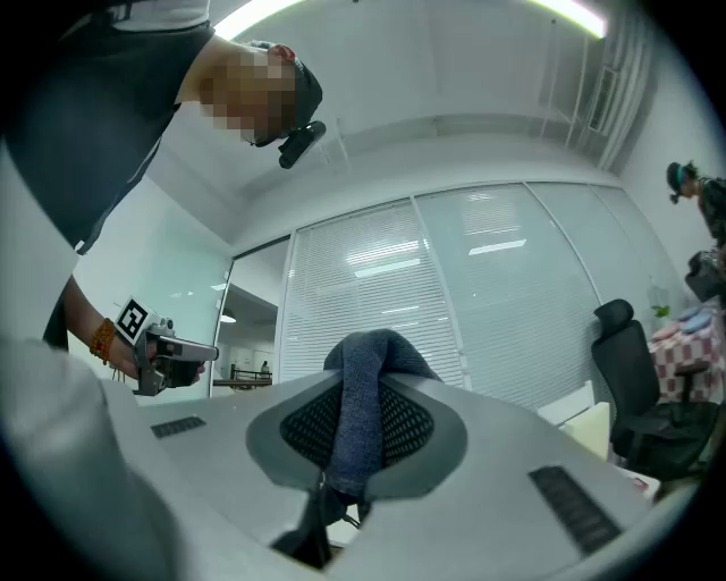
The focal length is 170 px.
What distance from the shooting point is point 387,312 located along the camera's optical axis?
37.88 inches

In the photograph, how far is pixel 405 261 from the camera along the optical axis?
1059 mm

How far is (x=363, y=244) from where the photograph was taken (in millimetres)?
1219

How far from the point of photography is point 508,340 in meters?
0.68

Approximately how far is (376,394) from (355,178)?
1.90m

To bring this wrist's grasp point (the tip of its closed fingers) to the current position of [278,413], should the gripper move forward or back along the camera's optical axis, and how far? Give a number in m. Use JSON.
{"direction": "back", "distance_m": 0.051}

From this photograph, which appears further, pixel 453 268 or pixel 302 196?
pixel 302 196

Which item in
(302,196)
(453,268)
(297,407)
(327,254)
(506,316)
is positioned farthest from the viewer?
(302,196)

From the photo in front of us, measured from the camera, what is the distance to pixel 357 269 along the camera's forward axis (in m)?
1.15

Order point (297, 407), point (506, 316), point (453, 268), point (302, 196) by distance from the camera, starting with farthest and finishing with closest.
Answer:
point (302, 196), point (453, 268), point (506, 316), point (297, 407)

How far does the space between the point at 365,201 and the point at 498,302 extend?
1.25 metres

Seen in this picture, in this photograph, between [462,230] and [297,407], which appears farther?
[462,230]

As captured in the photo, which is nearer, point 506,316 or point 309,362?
point 506,316

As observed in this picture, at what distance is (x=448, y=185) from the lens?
120.4cm

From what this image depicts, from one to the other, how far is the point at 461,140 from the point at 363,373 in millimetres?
2509

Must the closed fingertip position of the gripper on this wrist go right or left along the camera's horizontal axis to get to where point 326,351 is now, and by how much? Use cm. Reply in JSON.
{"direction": "left", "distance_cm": 21.6}

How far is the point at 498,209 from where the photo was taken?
3.265 ft

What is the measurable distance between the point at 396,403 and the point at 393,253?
1085 mm

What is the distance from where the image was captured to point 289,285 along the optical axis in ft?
4.12

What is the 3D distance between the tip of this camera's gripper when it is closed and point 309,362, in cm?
100.4

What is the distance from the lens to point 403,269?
1.04 metres

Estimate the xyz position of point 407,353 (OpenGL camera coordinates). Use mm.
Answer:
(27, -42, -98)

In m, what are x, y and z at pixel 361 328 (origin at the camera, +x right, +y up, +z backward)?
(-0.012, -0.251, -0.969)

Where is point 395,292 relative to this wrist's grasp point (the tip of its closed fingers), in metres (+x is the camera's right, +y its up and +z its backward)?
(0.198, 0.012, -0.892)

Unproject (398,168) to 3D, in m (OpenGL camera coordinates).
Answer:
(0.354, 1.168, -1.484)

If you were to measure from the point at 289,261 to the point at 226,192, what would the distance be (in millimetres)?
1628

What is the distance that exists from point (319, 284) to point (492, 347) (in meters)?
1.12
